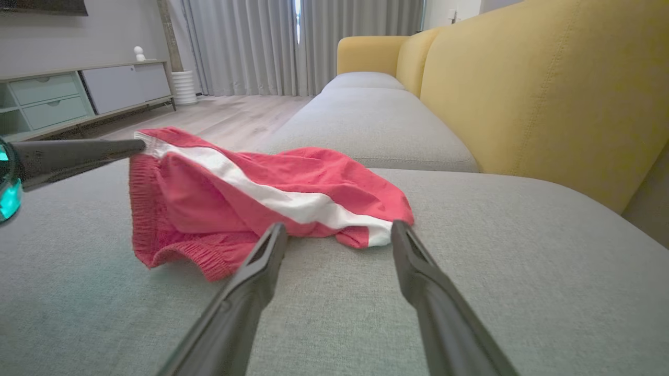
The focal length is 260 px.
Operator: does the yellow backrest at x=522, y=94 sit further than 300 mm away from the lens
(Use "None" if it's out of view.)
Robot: yep
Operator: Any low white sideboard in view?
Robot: yep
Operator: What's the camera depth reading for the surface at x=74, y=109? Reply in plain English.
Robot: It's 1743 mm away.
